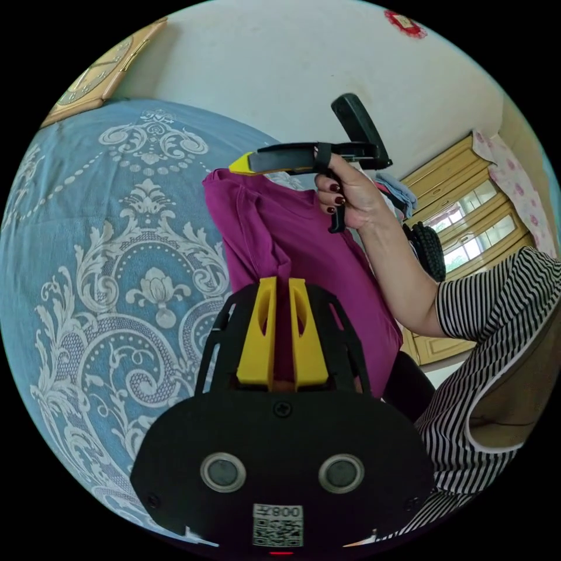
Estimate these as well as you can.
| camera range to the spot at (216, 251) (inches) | 13.2 |
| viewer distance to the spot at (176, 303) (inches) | 9.6 |
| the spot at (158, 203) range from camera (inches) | 10.8 |
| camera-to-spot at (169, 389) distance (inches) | 7.1 |
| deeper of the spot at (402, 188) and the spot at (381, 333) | spot at (402, 188) |
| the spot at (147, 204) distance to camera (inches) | 10.1 |
